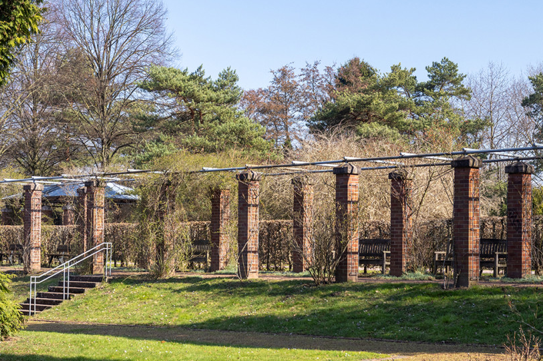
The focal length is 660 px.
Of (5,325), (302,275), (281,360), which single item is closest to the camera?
(281,360)

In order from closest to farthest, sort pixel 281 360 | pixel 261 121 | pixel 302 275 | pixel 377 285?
pixel 281 360 < pixel 377 285 < pixel 302 275 < pixel 261 121

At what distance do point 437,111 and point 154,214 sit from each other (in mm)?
20245

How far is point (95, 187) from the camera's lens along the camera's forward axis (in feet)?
69.4

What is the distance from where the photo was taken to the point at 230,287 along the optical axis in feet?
55.3

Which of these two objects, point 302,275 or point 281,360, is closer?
point 281,360

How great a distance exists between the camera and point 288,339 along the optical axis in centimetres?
1190

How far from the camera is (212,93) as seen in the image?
3176 cm

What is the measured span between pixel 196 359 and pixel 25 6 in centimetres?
720

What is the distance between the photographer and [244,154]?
29274 millimetres

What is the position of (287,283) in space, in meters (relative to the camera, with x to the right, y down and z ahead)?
(0.40, 2.53, 16.29)

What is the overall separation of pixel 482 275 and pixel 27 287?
1347cm

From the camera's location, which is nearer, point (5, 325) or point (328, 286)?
point (5, 325)

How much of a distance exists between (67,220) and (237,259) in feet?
44.2

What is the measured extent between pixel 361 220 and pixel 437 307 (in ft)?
31.4

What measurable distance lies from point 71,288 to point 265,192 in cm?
1052

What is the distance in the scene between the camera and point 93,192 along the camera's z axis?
21.2 m

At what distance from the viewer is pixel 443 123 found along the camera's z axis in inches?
1203

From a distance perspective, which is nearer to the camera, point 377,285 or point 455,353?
point 455,353

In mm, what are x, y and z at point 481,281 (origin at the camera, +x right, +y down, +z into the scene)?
(4647, 2235, 14552)

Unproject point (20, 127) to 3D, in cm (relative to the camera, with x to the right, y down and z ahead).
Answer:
(-1365, -290, 3631)

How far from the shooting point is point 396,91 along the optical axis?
120ft

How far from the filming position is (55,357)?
32.4ft
